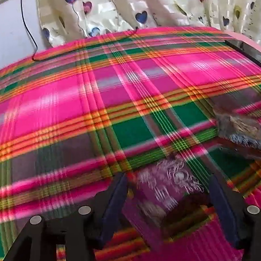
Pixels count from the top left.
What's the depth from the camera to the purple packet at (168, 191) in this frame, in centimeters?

11 cm

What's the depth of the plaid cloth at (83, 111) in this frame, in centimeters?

22 cm

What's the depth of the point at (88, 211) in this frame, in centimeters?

8 cm

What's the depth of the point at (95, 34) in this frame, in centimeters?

47 cm

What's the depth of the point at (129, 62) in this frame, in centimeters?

30 cm

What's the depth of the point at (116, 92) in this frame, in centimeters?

24 cm

